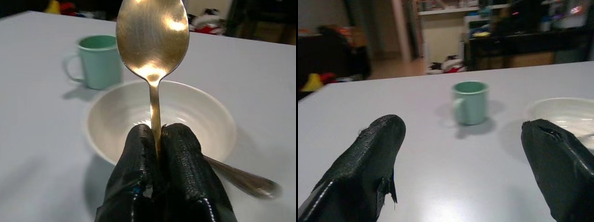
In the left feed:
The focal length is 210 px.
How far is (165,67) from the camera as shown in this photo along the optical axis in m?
0.126

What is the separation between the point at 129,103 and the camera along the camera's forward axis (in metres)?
0.285

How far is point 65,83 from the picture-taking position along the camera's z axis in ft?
1.310

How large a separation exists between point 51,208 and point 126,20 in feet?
0.625

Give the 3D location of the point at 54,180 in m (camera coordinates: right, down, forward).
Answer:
(-0.104, 0.077, 0.233)

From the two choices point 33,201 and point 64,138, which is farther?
point 64,138

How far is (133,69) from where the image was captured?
0.419ft

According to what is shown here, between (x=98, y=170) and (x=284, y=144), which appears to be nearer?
(x=98, y=170)

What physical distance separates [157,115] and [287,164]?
0.228 metres

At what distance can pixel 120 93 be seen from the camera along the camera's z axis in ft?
0.908

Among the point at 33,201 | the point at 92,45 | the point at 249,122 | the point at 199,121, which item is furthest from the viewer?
the point at 92,45

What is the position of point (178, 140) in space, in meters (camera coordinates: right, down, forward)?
(0.011, 0.011, 0.080)

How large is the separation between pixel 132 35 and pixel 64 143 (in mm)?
200

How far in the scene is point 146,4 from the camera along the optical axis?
122mm

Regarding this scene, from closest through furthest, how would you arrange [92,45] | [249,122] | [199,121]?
[199,121] → [249,122] → [92,45]

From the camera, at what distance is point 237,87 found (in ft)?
1.334

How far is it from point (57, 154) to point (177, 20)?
0.217 metres

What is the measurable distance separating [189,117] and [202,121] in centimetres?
1.8

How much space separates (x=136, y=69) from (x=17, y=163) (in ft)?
0.693

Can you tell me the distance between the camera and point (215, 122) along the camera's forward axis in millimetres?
249

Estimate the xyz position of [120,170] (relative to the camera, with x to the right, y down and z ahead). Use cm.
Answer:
(-0.8, 1.9, 6.7)

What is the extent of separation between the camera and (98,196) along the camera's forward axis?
219 millimetres

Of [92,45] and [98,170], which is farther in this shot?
[92,45]
